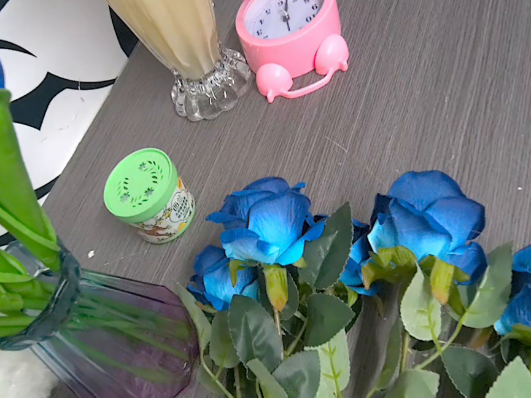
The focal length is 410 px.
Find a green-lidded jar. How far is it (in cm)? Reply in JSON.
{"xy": [147, 196], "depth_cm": 35.2}
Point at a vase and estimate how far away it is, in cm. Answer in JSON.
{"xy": [110, 335], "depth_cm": 24.1}
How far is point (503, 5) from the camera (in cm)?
38.2
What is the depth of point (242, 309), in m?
0.26
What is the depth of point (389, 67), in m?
0.39
